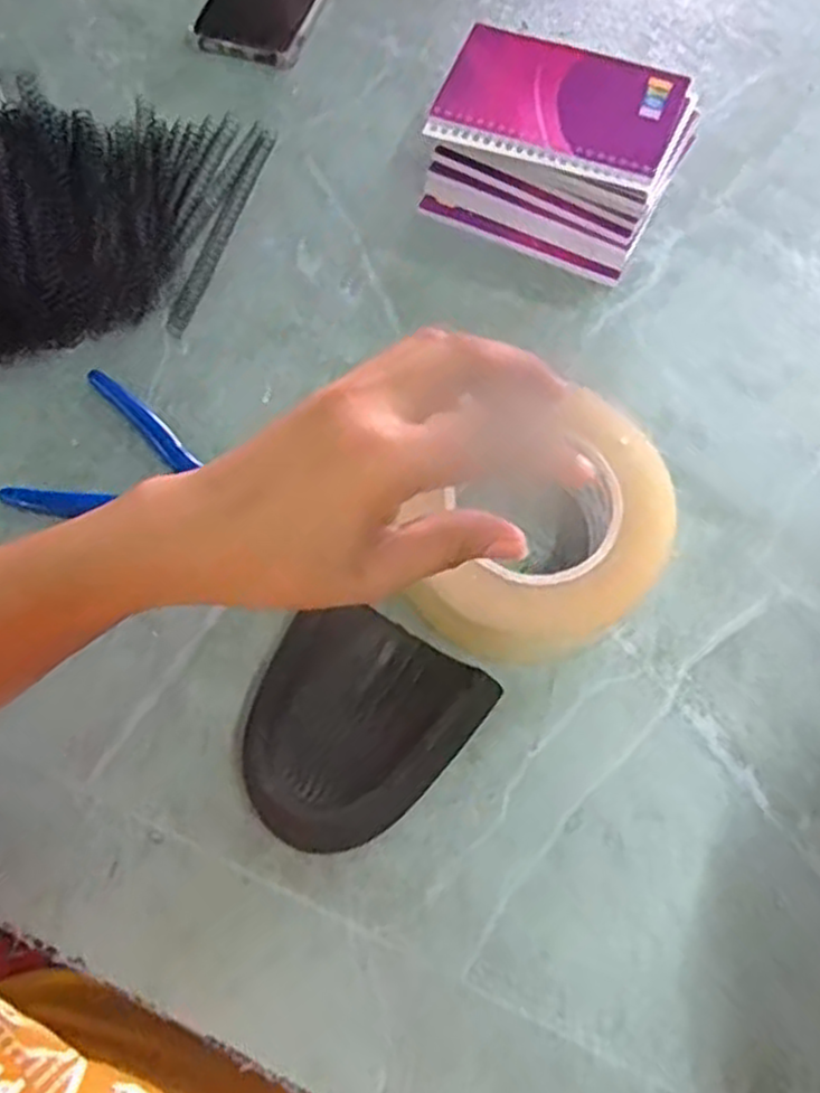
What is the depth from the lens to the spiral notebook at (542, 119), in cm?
48.6
